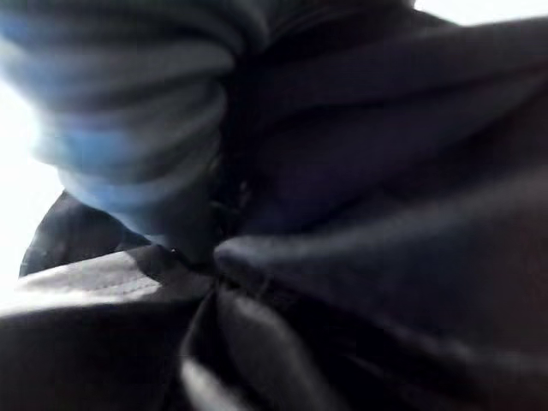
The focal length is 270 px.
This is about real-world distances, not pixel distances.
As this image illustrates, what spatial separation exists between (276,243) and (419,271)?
31 mm

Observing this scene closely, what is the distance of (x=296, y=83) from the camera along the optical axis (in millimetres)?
66

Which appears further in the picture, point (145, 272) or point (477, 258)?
point (145, 272)

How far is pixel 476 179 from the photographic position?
0.060 m

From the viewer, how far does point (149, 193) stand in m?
0.063

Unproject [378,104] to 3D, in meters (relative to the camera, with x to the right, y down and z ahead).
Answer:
(0.028, -0.028, 0.066)

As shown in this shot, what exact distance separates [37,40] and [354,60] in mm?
60

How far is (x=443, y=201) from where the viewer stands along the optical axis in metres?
0.060

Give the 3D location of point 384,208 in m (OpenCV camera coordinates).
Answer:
(0.029, -0.002, 0.064)

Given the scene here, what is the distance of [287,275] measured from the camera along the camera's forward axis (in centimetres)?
6.0

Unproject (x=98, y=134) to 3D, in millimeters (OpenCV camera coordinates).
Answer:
(-31, -16, 52)

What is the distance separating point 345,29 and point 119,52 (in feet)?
0.161

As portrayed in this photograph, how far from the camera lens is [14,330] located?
0.053 meters

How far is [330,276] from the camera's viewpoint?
5.8 cm

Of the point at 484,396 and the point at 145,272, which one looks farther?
the point at 145,272

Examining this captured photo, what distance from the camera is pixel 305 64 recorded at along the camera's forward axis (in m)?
0.064

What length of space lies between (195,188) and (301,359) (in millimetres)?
45

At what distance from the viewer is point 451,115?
63 mm

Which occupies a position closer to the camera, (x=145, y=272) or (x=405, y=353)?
(x=405, y=353)

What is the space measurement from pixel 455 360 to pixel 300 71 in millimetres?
68
